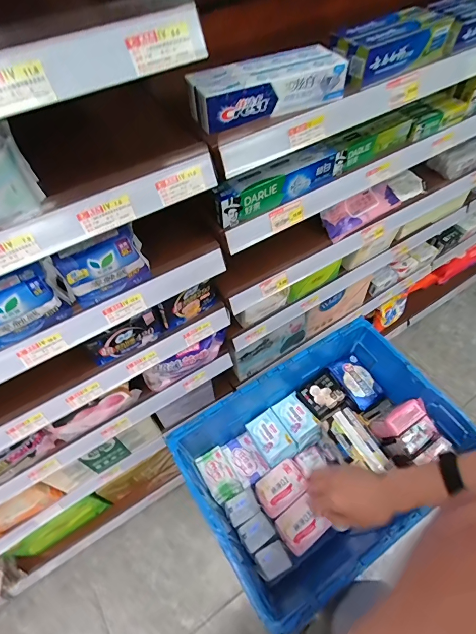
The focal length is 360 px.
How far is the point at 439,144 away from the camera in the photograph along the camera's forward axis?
2.430 ft

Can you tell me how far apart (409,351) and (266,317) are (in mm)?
1040

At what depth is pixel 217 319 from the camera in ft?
2.492

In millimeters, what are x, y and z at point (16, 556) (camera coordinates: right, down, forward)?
(-680, 734, 1111)

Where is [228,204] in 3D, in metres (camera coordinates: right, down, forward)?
(-0.015, -0.178, 0.572)

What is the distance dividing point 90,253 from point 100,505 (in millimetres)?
1020

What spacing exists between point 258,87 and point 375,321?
1.246 metres

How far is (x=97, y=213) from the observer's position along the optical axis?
43.1 cm

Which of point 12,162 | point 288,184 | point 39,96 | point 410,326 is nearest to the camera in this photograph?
point 39,96

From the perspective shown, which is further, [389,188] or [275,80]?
[389,188]

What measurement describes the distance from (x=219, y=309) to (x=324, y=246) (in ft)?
0.901

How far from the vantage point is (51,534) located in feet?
3.612

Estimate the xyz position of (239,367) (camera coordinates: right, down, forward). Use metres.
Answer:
(0.004, 0.148, 1.060)

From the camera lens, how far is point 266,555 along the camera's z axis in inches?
33.93

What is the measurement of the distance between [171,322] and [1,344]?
0.937ft

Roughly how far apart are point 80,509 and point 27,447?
20.15 inches

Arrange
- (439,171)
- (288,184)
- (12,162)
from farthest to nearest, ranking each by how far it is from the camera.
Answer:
(439,171)
(288,184)
(12,162)

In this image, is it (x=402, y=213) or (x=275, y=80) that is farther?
(x=402, y=213)

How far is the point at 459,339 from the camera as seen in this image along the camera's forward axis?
1703mm

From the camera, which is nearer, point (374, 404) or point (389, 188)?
point (389, 188)

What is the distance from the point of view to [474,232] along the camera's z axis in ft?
4.639

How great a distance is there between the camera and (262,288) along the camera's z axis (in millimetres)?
774

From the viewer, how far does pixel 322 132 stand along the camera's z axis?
21.15 inches
